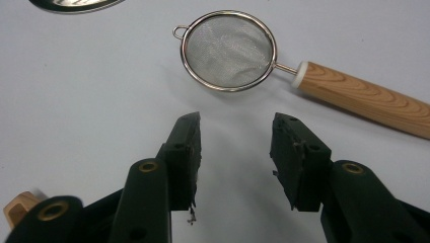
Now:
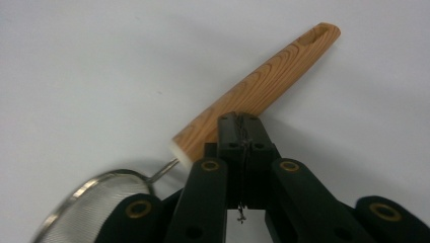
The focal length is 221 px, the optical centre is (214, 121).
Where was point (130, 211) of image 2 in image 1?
on the gripper
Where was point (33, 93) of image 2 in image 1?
out of view
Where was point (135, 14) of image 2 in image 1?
out of view
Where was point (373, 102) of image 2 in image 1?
[409, 18]
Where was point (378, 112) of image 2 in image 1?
[412, 22]
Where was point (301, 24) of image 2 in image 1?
out of view
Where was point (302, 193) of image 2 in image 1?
on the gripper
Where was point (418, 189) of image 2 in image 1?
out of view
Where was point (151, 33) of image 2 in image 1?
out of view
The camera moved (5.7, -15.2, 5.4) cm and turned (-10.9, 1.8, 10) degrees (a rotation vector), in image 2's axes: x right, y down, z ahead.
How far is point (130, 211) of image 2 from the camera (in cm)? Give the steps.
Same point in image 1: it moves with the camera, so can't triangulate
Depth ≈ 5.7 cm
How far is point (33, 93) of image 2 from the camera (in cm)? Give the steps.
Same point in image 1: out of view, so can't triangulate
Depth ≈ 15.0 cm
